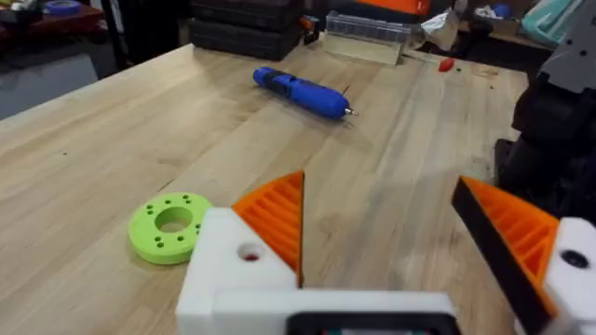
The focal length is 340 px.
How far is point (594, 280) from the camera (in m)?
0.129
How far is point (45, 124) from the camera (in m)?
0.519
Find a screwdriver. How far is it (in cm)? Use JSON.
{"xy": [315, 97], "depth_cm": 57.2}
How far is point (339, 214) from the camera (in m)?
0.405
